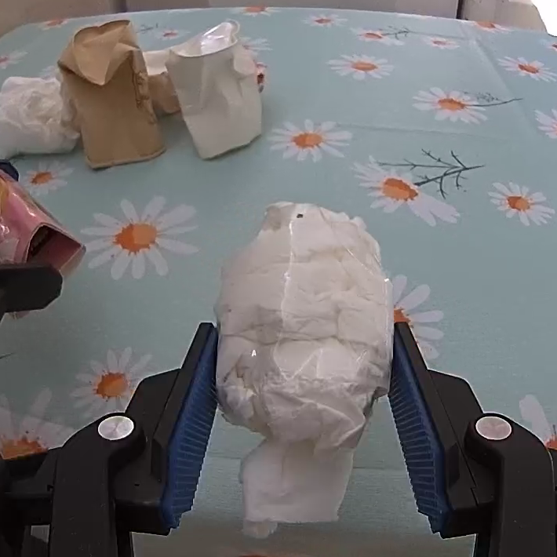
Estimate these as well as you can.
Q: The white tissue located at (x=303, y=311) is where the brown paper bag located at (x=103, y=63) needs to go. Does it have to move closer to the camera or farther from the camera?
A: closer
Q: Which is it in the photo: is the white tissue up or down from the brown paper bag located at (x=103, y=63)?
A: down
Q: Does the white tissue measure over 8.7 cm across? Answer yes or no.
A: No
Q: which way does the white tissue need to move to get to the brown paper bag located at (x=103, y=63)? left or right?
A: left
